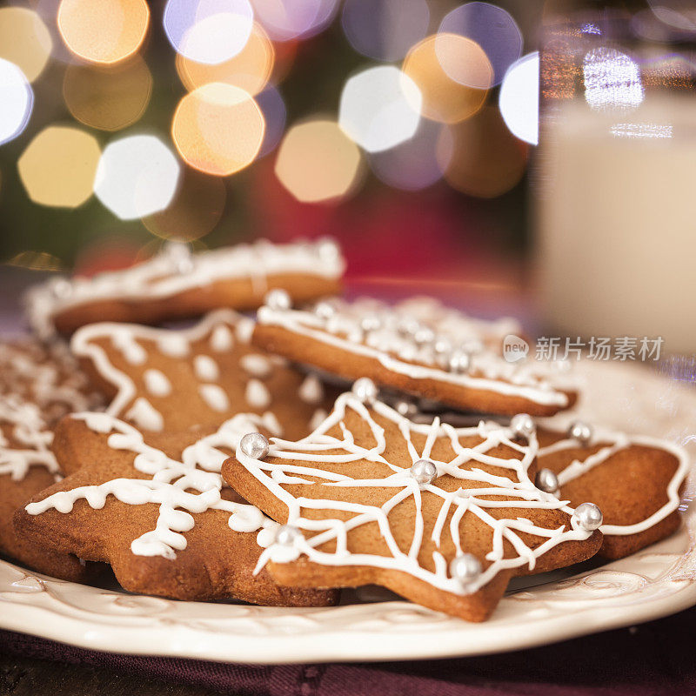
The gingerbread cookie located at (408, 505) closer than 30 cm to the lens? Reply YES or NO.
YES
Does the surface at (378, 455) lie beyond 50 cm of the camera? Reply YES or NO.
NO
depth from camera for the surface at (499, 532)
23.0 cm
